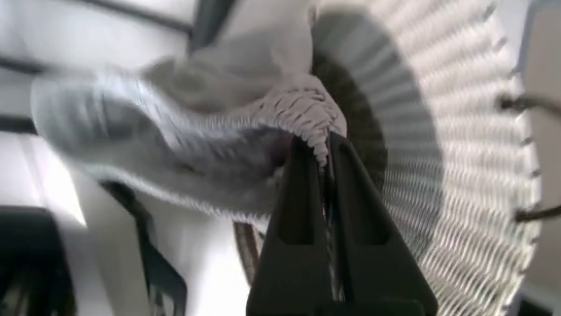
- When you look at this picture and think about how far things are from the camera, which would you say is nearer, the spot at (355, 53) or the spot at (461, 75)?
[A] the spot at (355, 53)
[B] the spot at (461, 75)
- B
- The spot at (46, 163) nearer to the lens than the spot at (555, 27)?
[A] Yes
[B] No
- A
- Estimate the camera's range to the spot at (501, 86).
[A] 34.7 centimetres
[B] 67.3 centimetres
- A
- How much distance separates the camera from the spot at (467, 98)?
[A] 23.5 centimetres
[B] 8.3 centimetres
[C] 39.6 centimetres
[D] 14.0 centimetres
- C
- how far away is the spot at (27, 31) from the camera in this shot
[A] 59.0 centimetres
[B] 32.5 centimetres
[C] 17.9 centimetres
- A
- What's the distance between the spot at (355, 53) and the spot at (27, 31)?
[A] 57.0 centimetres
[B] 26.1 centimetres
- A
